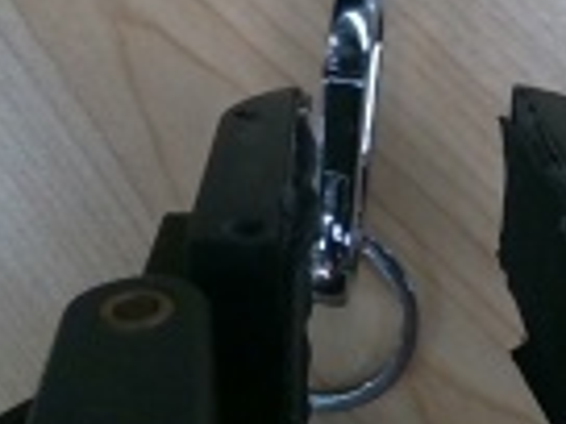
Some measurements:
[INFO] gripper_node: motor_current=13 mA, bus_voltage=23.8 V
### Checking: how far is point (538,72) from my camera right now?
133 millimetres

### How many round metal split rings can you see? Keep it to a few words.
One ring

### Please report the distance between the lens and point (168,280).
75 millimetres

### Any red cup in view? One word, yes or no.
No

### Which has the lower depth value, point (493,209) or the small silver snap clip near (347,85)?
the small silver snap clip near (347,85)

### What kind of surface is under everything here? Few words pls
Light wood-grain surface

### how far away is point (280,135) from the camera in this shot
91 millimetres

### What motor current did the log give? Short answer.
13 mA

